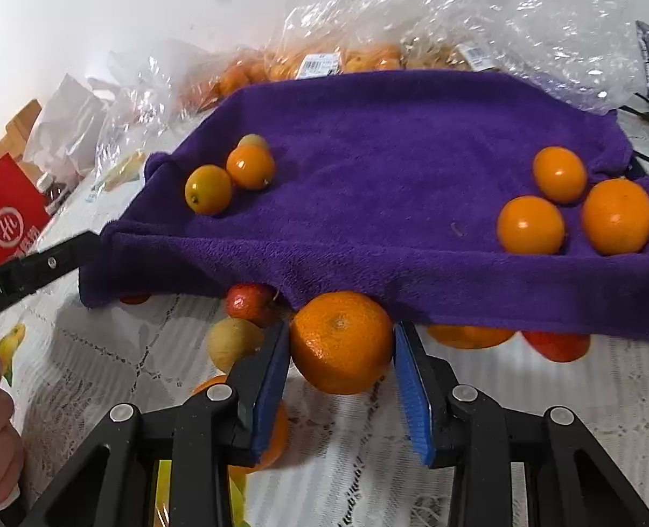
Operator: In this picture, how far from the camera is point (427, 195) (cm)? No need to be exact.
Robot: 19
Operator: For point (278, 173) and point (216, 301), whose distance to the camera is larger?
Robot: point (278, 173)
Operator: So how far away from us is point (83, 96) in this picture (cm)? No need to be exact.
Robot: 41
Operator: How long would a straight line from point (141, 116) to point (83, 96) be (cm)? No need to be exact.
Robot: 25
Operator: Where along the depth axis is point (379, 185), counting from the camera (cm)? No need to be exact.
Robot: 20
